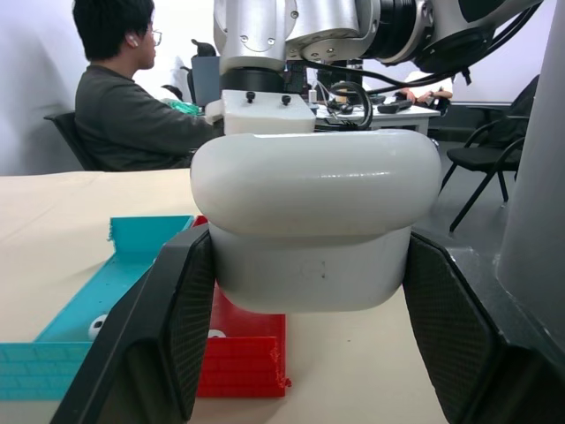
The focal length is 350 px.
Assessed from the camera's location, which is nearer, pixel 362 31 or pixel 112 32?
pixel 362 31

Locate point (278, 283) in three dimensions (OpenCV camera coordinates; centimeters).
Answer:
(-0.1, 1.7, 8.6)

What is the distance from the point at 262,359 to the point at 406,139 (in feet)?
0.440

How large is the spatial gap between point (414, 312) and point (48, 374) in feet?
0.629

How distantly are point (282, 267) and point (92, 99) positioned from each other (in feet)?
3.126

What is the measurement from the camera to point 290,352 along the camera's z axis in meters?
0.212

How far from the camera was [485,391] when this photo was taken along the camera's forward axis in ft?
0.199

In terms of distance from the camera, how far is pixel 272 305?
89 mm

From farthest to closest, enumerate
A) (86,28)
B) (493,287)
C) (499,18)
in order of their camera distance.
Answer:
(86,28), (499,18), (493,287)

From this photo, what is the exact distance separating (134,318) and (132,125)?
0.916m

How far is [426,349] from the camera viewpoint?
0.080m

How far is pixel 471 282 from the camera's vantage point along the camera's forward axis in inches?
2.58

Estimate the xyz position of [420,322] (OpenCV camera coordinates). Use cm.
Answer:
(3.4, 2.7, 8.4)

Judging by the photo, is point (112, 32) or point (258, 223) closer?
point (258, 223)

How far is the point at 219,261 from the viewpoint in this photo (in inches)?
3.57

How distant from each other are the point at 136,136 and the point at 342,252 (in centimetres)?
91.1

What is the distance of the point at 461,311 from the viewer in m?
0.065

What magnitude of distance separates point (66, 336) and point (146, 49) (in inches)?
34.90

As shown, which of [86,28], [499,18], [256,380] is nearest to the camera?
[256,380]

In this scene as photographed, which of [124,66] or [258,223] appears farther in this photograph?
[124,66]

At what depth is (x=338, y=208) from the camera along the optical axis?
0.072 metres

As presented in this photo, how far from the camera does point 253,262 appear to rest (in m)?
0.085

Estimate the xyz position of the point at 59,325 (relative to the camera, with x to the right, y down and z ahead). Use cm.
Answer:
(-16.0, 8.1, 24.9)
